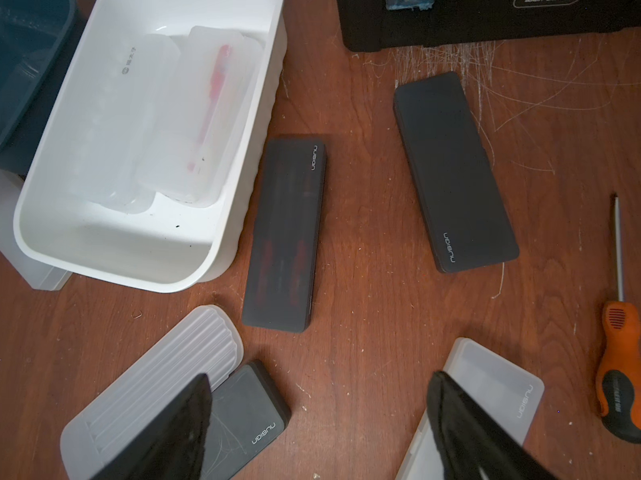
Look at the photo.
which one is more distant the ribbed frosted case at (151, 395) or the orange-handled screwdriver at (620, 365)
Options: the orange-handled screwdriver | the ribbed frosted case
the ribbed frosted case
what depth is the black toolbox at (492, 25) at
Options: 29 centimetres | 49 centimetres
29 centimetres
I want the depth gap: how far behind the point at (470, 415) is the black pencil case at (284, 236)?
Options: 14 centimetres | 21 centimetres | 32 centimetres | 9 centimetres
21 centimetres
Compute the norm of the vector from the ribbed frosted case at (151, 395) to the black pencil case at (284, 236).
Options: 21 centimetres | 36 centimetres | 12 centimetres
21 centimetres
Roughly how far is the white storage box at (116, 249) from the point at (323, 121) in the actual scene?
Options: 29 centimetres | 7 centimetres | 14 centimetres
29 centimetres
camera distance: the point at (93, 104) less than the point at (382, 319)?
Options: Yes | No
No
